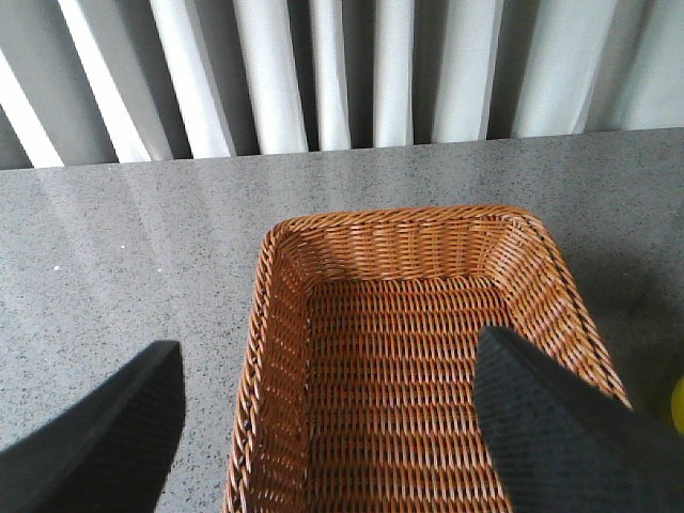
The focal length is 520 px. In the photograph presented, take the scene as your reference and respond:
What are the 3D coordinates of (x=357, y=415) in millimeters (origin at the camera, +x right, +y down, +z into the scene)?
(11, 135, 390)

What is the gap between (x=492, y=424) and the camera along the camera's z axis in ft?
0.342

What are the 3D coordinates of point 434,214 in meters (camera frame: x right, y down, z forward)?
(0.082, -0.017, 0.470)

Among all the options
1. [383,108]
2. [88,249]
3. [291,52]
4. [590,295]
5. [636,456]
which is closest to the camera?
[636,456]

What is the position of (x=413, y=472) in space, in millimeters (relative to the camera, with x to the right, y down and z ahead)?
(48, 162, 357)

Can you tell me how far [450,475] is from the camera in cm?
35.2

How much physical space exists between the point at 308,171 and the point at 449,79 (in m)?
0.201

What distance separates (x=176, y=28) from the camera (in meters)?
0.570

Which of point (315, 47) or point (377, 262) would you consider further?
point (315, 47)

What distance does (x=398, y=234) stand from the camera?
1.553 feet

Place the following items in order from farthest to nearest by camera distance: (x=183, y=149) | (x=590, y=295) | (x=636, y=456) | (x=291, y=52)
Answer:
(x=183, y=149), (x=291, y=52), (x=590, y=295), (x=636, y=456)

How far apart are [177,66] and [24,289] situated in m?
0.288

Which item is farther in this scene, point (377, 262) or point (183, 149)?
point (183, 149)

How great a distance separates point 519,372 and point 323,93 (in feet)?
1.874

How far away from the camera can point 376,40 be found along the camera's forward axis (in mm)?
588

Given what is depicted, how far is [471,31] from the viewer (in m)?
0.578

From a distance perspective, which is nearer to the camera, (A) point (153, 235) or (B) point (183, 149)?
(A) point (153, 235)

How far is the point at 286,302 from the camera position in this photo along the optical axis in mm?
438

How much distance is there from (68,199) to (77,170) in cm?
6.2

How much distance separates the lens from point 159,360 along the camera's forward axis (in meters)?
0.094

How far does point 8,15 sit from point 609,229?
66.8cm

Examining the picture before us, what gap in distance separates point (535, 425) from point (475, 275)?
0.406 m

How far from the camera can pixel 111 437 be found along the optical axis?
76 mm
